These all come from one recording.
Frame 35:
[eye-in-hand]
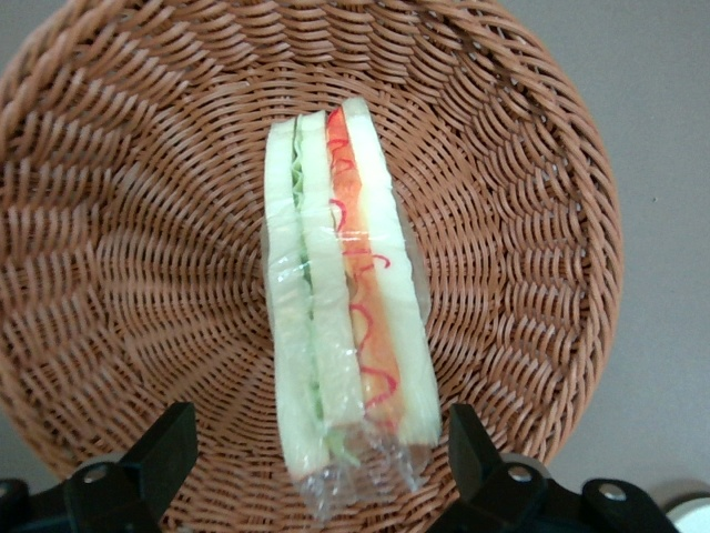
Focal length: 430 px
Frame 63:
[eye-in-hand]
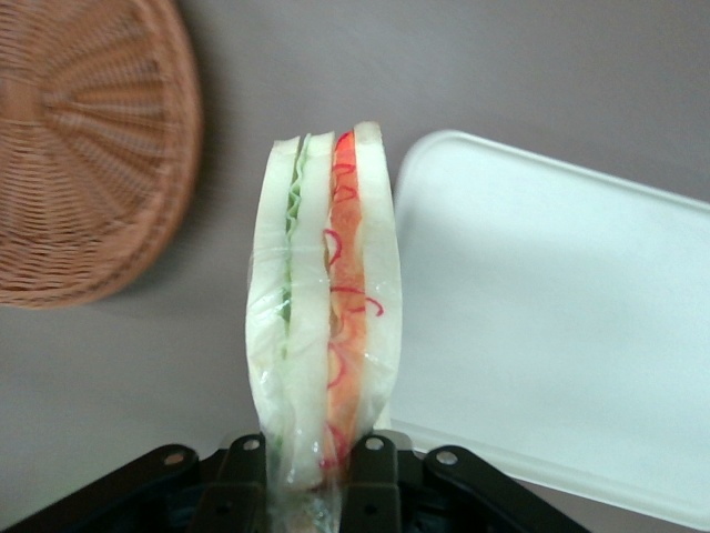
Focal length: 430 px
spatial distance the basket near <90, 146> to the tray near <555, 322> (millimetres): 379
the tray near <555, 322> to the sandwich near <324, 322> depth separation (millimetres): 214
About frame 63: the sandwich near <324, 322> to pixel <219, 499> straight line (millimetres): 53
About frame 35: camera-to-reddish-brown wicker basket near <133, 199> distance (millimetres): 221
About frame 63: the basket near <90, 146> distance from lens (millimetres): 316
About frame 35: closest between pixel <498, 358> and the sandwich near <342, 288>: sandwich near <342, 288>
